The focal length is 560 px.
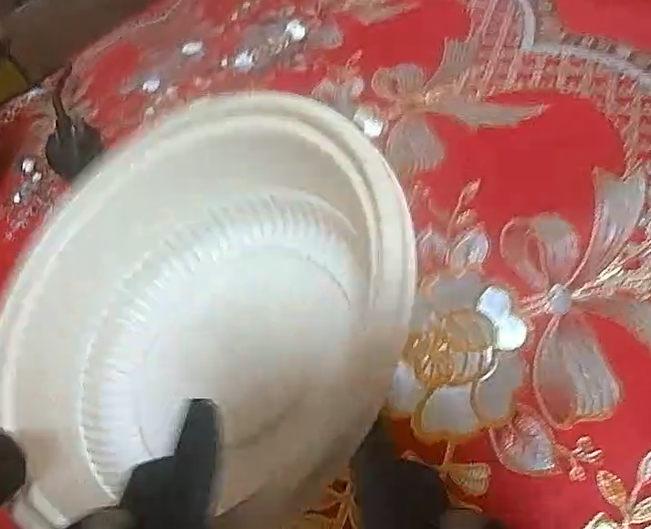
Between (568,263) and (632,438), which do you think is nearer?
(632,438)

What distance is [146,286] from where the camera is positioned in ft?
0.671

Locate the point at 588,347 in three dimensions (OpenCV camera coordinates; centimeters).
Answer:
(7.3, 2.3, 14.4)

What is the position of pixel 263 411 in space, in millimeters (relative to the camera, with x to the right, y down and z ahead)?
(-19, 46, 172)

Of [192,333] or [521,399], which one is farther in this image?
[192,333]

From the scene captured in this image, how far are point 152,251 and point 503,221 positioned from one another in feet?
0.412

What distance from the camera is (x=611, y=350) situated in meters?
0.140

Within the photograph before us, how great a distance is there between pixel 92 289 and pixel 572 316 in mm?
162

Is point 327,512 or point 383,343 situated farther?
point 327,512

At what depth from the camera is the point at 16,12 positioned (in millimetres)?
682

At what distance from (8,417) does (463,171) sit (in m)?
0.177

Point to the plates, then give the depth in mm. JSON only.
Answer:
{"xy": [219, 274], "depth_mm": 206}

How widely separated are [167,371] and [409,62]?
0.171 metres

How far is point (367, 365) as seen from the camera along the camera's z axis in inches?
4.51

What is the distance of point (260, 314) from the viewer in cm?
19.3

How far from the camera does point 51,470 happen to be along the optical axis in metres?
0.152

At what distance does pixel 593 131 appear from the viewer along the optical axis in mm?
185

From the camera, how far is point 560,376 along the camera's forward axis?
143 mm
